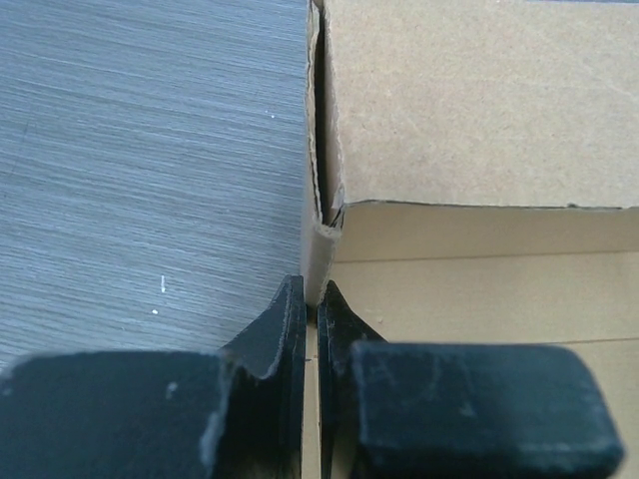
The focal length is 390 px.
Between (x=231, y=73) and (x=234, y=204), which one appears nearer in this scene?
(x=234, y=204)

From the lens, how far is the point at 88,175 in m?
0.27

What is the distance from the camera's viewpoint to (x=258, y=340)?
8.7 cm

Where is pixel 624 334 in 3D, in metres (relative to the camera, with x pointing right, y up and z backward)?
(0.197, -0.060, -0.252)

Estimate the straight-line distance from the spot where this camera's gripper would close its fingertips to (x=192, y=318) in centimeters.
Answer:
12.1

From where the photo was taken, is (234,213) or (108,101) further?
(108,101)

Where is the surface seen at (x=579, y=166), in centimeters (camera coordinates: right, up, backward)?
(9.0, 2.6, -13.4)

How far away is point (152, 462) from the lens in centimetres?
2.8

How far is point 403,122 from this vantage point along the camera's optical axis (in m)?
0.13

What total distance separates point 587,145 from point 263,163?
0.20 metres

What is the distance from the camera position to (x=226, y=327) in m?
0.24

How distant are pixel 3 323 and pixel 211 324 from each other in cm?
12.2

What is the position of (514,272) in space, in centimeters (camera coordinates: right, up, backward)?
(12.9, -2.1, -25.9)

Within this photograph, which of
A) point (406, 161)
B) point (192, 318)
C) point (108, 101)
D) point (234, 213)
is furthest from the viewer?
point (108, 101)

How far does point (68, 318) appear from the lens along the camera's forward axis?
0.766 feet

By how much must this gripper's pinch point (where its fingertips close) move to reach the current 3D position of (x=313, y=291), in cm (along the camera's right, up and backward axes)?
(0.1, 0.3, 3.0)

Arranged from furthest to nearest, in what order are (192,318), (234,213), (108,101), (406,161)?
(108,101) > (234,213) > (192,318) > (406,161)

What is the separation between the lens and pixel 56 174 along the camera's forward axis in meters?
0.27

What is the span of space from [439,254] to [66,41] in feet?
1.06

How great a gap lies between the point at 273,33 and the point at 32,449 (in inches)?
13.64

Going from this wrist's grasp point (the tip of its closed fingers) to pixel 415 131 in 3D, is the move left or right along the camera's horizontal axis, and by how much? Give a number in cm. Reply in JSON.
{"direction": "right", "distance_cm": 3.5}

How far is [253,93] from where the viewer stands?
29.9 centimetres

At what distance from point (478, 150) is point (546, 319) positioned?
0.17 metres

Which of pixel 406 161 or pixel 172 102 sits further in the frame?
pixel 172 102

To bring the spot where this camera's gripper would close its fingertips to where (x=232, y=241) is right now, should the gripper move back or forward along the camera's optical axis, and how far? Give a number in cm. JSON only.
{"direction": "forward", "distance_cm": 10.8}

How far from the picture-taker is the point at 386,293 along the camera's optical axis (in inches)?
9.75

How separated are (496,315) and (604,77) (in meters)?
0.15
